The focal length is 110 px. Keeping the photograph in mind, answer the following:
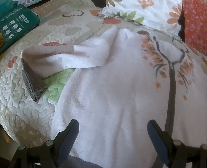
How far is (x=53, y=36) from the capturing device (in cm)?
31.2

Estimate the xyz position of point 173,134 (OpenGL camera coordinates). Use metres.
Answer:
(0.137, -0.100, -0.160)

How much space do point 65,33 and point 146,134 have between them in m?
0.380

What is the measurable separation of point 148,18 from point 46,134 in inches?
22.24

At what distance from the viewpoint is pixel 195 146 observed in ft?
0.456

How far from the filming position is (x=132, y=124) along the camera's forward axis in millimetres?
175

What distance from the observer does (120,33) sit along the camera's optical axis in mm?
366

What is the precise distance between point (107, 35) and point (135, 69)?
17.3cm

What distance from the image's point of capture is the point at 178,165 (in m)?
0.039

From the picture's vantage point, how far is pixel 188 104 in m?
0.205

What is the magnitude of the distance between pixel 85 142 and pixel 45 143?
10.5cm

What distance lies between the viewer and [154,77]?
24.6 centimetres

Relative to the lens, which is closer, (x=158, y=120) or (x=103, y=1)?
(x=158, y=120)

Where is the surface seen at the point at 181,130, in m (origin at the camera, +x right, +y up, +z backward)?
(0.165, -0.096, -0.166)

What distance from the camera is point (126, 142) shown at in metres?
0.158

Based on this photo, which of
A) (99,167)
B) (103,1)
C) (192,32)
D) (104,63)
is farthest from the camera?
(103,1)

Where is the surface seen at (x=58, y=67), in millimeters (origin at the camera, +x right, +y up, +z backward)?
(-100, 37, -224)

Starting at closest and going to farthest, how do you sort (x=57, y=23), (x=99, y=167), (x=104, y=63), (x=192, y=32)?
(x=99, y=167) → (x=104, y=63) → (x=57, y=23) → (x=192, y=32)

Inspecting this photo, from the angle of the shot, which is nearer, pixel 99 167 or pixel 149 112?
pixel 99 167

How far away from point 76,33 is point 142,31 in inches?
10.96

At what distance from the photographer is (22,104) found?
17.4 cm

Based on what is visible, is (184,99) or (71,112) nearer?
(71,112)

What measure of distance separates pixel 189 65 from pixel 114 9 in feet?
1.385
